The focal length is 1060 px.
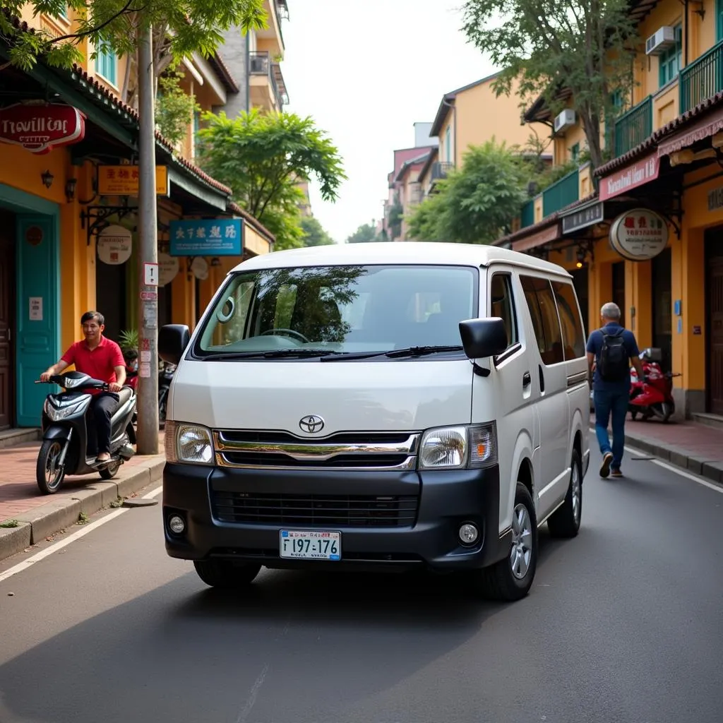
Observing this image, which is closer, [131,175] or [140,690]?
[140,690]

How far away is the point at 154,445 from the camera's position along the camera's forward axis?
1318cm

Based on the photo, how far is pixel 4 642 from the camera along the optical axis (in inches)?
209

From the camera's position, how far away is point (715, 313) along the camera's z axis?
1900 cm

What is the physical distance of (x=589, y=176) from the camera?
1087 inches

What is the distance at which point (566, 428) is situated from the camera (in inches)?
305

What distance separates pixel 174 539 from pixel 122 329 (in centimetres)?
1650

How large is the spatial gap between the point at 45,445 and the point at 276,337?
4.17 m

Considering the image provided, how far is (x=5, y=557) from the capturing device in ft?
24.6

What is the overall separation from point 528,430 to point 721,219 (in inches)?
495

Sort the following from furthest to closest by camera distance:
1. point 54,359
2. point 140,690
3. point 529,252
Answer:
point 529,252 → point 54,359 → point 140,690

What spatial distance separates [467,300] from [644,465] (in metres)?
7.97

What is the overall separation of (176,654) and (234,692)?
652 millimetres

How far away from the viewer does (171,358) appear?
622cm

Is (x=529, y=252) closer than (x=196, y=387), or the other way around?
(x=196, y=387)

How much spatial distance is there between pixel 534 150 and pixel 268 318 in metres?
40.6

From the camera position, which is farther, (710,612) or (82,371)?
(82,371)

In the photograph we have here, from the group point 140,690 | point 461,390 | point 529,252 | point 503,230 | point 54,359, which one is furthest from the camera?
point 503,230

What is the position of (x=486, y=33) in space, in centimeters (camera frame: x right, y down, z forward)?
(294, -774, 2512)

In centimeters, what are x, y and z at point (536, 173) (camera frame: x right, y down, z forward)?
(687, -736, 4166)

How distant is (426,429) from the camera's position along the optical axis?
5352 millimetres

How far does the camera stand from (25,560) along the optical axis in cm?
743

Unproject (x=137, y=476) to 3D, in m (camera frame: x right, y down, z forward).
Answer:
(-2.33, 1.20, 11.08)
